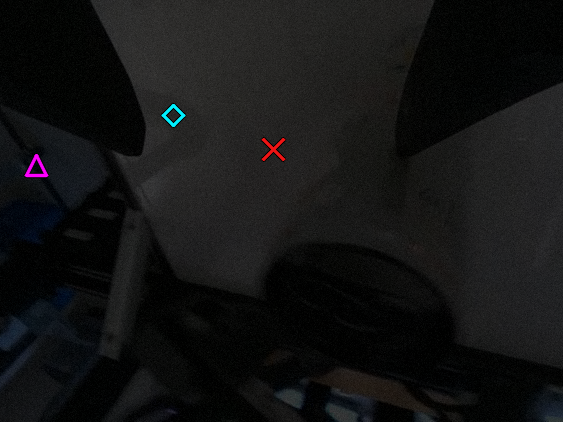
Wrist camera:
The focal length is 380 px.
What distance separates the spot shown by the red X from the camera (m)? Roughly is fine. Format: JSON {"value_m": 0.28}
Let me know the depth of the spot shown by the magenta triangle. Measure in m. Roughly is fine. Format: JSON {"value_m": 2.03}
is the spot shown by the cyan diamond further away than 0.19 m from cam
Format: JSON {"value": true}
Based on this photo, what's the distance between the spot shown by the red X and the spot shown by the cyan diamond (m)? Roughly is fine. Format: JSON {"value_m": 0.08}
